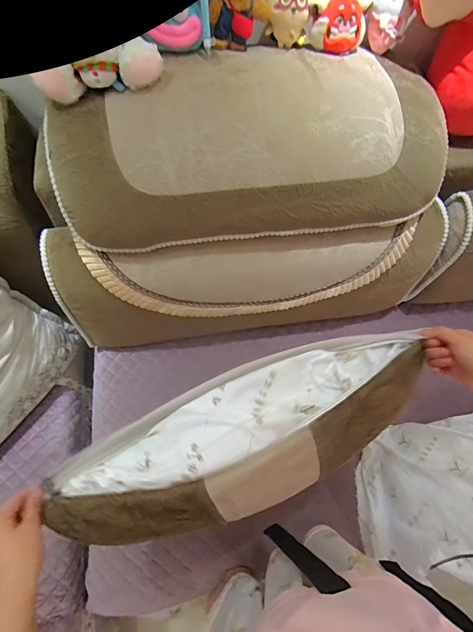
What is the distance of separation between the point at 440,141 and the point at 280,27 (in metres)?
0.360

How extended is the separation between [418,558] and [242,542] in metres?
0.376

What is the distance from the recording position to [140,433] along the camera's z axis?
47.3 cm

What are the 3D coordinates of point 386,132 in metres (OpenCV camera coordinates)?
(0.265, -0.325, 0.602)

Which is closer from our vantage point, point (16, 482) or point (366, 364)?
point (366, 364)

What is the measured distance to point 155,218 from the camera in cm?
60.4

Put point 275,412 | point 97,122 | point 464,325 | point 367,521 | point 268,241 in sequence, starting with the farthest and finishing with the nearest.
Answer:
point 464,325 > point 367,521 > point 268,241 > point 97,122 > point 275,412

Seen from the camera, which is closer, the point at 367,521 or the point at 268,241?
the point at 268,241

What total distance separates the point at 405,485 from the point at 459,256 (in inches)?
21.46

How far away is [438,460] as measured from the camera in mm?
762

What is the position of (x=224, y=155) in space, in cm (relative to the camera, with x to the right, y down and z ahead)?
(-2.0, -26.8, 56.9)

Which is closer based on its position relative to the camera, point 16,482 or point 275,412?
point 275,412

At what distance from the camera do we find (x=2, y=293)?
2.336 feet

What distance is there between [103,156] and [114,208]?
8.0 centimetres

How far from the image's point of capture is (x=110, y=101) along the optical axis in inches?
21.61

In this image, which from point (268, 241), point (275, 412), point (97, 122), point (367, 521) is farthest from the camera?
point (367, 521)

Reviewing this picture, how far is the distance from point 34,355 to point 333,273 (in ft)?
2.368

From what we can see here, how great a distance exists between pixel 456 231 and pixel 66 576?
118.7 cm

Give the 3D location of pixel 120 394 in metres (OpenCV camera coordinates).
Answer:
(-0.307, 0.207, 0.898)

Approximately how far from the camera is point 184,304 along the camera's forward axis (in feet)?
2.546

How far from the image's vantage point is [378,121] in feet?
1.963

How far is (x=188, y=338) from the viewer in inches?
36.44

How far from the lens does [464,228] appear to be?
77.2 cm
